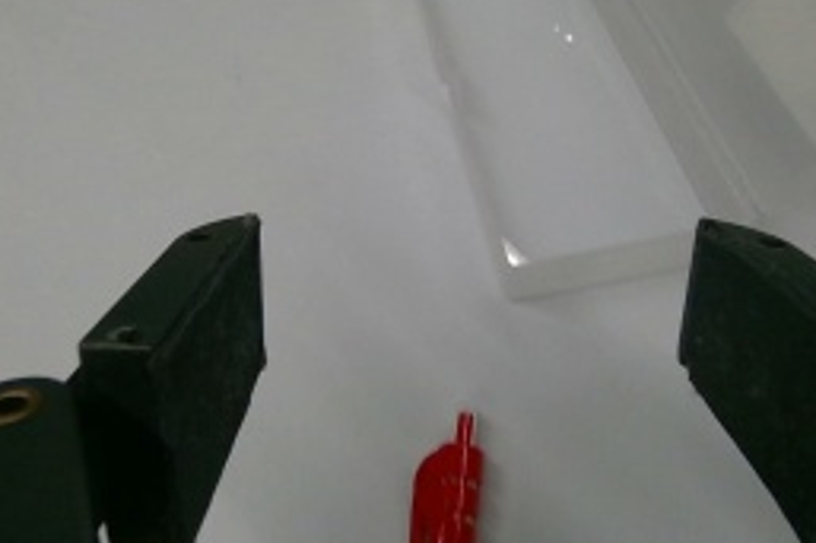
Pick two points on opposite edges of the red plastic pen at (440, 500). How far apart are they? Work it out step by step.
Physical span ≈ 1.5 cm
Opposite edges: (415, 498), (478, 504)
Span in the image = √((478 − 415)² + (504 − 498)²) = 63 px
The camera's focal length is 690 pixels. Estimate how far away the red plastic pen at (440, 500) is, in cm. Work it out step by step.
Distance = focal length × physical span ÷ span in the image = 690 × 1.5 ÷ 63 = 16.4 cm
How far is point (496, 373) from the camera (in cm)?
18.8
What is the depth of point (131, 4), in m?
0.303
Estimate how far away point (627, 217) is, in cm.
21.4
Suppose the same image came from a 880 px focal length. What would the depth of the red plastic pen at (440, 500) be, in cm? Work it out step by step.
Distance = focal length × physical span ÷ span in the image = 880 × 1.5 ÷ 63 = 21.0 cm
